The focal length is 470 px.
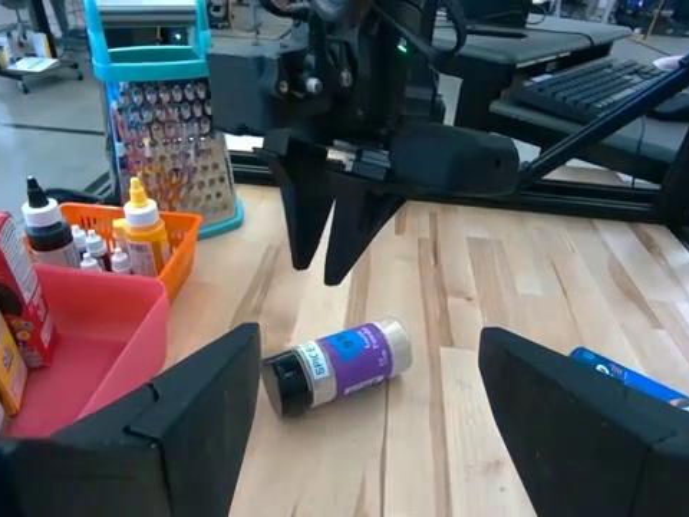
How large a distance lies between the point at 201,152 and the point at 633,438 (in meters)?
0.507

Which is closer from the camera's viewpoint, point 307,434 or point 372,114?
point 372,114

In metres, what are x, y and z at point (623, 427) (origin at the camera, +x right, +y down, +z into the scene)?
(0.038, 0.023, 0.063)

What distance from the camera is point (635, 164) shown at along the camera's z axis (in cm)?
71.9

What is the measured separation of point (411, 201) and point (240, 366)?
0.576 metres

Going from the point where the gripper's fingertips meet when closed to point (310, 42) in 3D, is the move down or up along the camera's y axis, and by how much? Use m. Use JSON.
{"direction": "up", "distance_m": 0.112}

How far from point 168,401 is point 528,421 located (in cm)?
6.4

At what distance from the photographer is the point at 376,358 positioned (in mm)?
351

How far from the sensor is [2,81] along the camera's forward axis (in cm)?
391.3

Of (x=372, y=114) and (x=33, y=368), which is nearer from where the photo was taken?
(x=372, y=114)

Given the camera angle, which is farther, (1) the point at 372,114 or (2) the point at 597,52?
(2) the point at 597,52

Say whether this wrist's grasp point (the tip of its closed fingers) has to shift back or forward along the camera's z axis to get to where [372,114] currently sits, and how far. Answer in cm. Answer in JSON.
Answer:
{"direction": "forward", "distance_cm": 13.2}

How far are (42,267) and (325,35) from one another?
0.310 m

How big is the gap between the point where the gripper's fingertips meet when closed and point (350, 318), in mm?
335

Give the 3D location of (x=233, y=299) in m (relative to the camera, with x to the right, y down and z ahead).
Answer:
(-0.110, 0.040, 0.455)

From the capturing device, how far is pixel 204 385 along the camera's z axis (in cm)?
7.3

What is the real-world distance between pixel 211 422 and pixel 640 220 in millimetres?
710

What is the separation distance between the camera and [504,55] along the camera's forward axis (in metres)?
0.836

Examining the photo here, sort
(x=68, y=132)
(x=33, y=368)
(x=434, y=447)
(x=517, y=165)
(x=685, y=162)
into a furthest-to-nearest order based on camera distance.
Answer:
1. (x=68, y=132)
2. (x=685, y=162)
3. (x=33, y=368)
4. (x=434, y=447)
5. (x=517, y=165)

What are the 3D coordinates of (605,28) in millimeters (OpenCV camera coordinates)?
(647, -573, 1173)

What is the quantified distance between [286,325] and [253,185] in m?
0.296

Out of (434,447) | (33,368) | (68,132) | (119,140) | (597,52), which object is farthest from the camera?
(68,132)

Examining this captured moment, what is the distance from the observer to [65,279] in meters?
0.372

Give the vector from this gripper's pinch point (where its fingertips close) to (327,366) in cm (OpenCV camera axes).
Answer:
(-1.9, 5.8, 22.4)

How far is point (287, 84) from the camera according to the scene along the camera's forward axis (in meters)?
0.194

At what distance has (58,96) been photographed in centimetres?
368.6

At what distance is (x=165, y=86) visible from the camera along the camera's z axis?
462 millimetres
